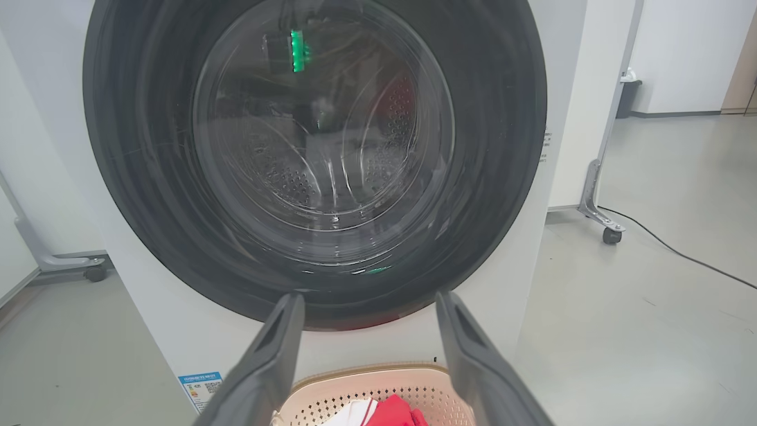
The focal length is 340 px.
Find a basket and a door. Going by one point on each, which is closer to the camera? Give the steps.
Basket: at (330, 398), depth ≈ 49.4 cm
Door: at (149, 174), depth ≈ 33.3 cm
Compare the depths: 33.3 < 49.4
Closer: door
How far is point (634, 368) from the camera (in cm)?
62.2
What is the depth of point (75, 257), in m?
1.016
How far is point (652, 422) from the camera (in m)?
0.525
